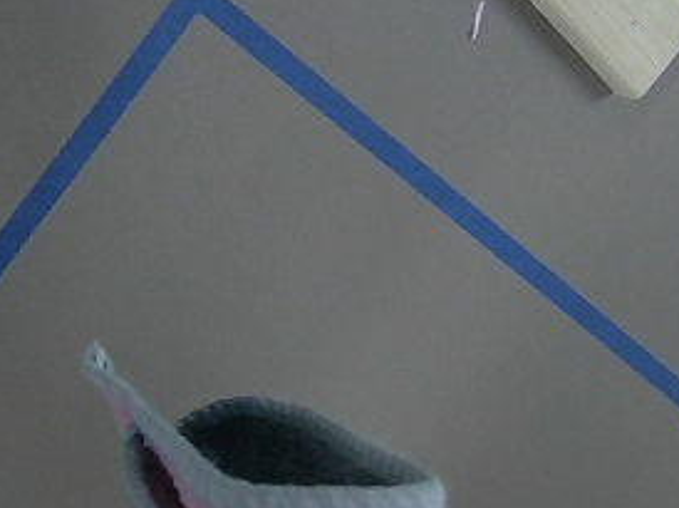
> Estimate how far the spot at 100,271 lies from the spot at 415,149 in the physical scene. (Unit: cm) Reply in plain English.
Straight-line distance, the spot at 415,149 to the spot at 100,271: 13.1 cm.
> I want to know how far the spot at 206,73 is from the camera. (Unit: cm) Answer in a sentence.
Measured from the camera, the spot at 206,73 is 41.3 cm away.
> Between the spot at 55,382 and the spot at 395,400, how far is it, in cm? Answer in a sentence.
The spot at 395,400 and the spot at 55,382 are 14.4 cm apart.
